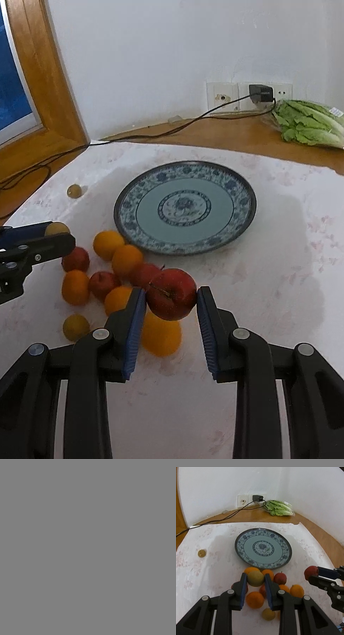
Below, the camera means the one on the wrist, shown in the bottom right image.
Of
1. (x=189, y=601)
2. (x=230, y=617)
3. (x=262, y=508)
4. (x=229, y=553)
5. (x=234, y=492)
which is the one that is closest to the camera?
(x=230, y=617)

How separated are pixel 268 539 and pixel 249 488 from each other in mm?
418

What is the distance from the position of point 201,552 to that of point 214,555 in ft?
0.136

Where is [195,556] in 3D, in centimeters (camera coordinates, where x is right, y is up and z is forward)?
(-19.8, -1.6, 20.5)

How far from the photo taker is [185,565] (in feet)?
0.579

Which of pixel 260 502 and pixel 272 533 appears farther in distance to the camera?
pixel 260 502

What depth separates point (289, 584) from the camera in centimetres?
19.6

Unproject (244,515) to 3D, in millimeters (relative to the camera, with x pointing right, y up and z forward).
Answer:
(-82, 201, 439)

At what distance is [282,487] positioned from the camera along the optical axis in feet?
1.913

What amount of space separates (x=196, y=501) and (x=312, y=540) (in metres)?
0.585

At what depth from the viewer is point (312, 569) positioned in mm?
132

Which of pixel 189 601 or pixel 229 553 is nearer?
pixel 189 601

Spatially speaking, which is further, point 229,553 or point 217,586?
point 229,553

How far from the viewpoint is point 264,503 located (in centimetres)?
48.3

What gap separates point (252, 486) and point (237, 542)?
0.466m

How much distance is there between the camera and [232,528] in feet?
1.086

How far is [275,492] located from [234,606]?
842 millimetres

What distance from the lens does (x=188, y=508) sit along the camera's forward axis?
257mm

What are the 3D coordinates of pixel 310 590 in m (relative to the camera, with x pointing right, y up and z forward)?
(0.143, -0.107, 0.188)

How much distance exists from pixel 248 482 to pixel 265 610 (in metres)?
0.627

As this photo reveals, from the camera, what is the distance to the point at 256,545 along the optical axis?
26.8 centimetres

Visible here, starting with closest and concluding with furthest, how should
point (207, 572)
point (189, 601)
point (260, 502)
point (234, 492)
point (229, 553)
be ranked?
point (189, 601) → point (207, 572) → point (229, 553) → point (234, 492) → point (260, 502)

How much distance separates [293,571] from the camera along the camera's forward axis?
0.224m
